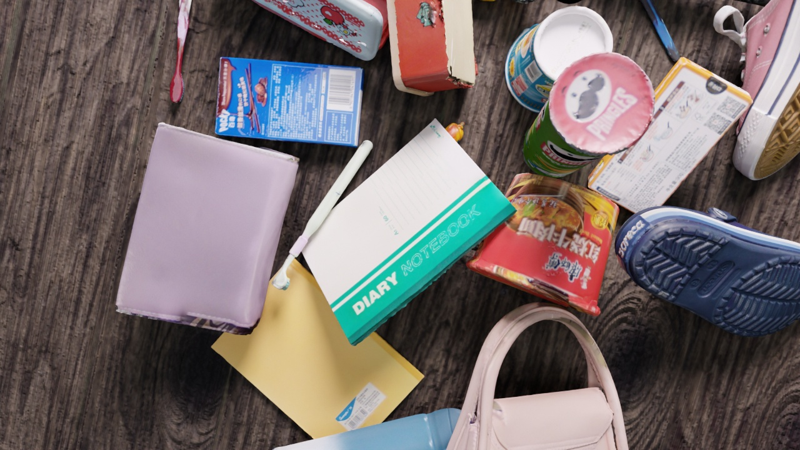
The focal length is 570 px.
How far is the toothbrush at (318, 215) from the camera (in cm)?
62.6
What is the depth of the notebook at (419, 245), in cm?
59.3
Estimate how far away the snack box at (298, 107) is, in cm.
63.0
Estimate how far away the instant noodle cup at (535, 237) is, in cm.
57.9
